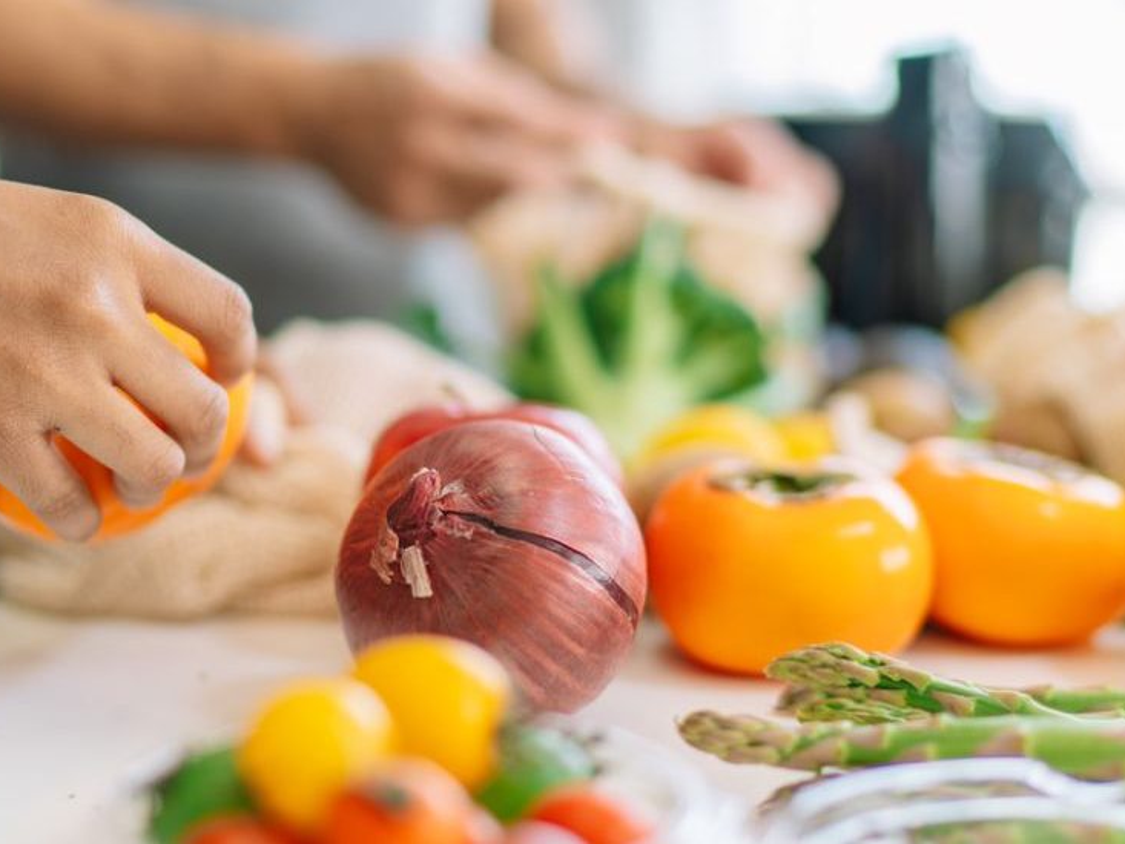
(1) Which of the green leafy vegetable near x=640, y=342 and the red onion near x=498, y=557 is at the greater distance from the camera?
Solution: The green leafy vegetable
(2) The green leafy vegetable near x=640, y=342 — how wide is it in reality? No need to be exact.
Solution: 123 mm
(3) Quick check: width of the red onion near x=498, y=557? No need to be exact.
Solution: 71 mm
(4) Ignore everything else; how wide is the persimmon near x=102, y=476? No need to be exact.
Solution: 73 mm
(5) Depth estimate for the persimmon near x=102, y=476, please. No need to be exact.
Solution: 518 mm
